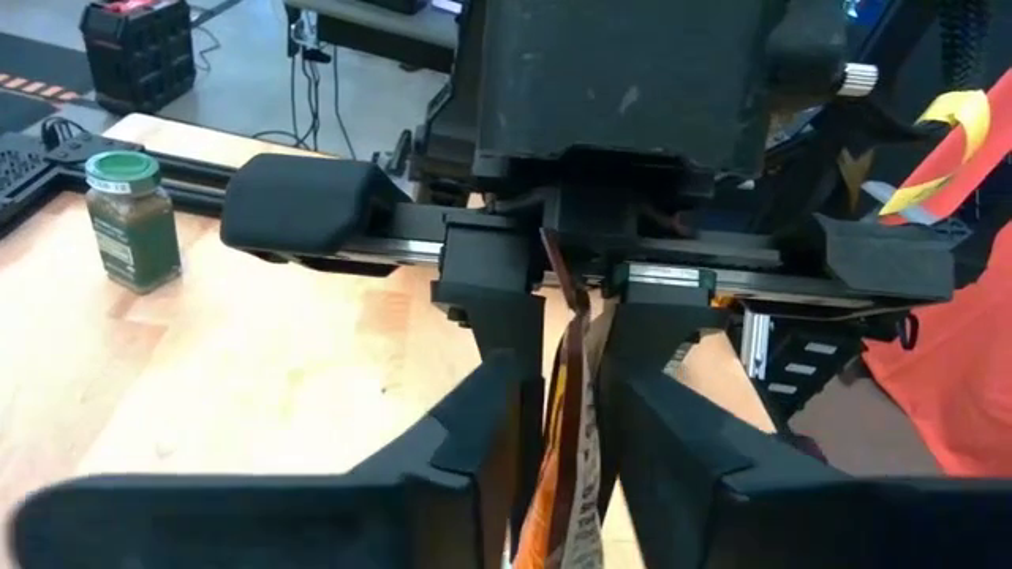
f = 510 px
Q1. I'm wondering how far the brown packet seen at (560, 531) is from the green-lidded jar seen at (128, 198). Use a full sentence.
A1. The direct distance between the green-lidded jar seen at (128, 198) and the brown packet seen at (560, 531) works out to 0.412 meters.

Q2. length the green-lidded jar please
Use a full sentence.
A2. From one end to the other, the green-lidded jar is roughly 0.113 meters.

